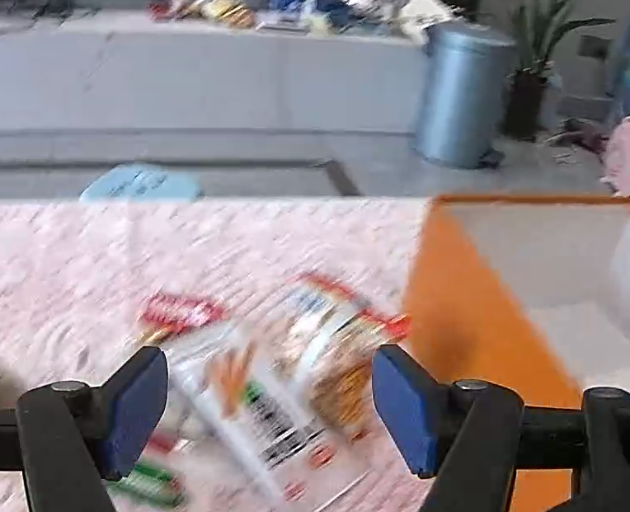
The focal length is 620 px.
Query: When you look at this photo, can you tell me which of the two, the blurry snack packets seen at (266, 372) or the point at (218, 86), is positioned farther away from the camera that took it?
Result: point at (218, 86)
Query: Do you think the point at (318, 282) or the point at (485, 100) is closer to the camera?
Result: point at (318, 282)
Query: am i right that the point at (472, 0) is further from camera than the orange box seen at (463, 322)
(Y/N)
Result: Y
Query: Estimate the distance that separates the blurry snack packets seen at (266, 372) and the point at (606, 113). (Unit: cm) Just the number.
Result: 243.8
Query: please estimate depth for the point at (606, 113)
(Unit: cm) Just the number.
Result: 235.0
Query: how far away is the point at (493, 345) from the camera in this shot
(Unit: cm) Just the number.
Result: 34.2
